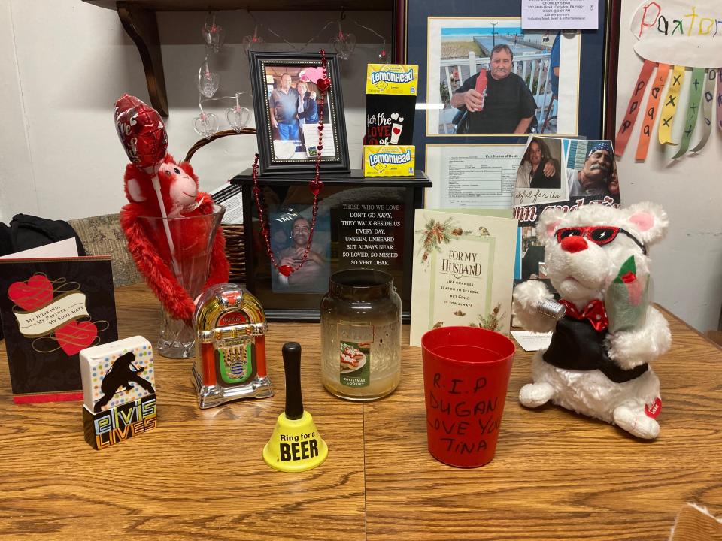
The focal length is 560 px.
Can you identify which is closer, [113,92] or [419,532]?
[419,532]

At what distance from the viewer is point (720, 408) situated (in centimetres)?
83

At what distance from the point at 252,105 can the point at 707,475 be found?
4.32 ft

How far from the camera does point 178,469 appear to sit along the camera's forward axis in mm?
682

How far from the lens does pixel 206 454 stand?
2.35 ft

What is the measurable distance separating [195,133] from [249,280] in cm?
61

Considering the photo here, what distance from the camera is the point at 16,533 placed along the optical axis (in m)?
0.58

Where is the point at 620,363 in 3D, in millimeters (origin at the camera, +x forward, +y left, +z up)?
(734, -340, -122)

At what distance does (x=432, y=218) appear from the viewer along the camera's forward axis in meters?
1.02

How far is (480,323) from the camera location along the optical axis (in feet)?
3.34

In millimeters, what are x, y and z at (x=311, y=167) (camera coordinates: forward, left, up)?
(1133, 100, 208)

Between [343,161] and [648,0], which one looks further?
[648,0]

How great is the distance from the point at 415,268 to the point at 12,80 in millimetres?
1311

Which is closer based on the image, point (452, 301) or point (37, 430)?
point (37, 430)

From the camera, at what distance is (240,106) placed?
1512 millimetres

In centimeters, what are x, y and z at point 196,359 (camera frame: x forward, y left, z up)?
(87, 26, -14)

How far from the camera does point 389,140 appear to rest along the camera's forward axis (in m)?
1.11

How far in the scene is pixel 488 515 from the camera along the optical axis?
60 cm

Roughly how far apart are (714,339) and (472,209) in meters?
0.72

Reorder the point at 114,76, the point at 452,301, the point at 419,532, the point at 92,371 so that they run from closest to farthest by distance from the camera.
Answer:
the point at 419,532, the point at 92,371, the point at 452,301, the point at 114,76

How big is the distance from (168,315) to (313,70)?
1.85 feet

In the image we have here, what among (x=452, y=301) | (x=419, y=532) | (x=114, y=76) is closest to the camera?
(x=419, y=532)

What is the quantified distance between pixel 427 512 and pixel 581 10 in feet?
3.80
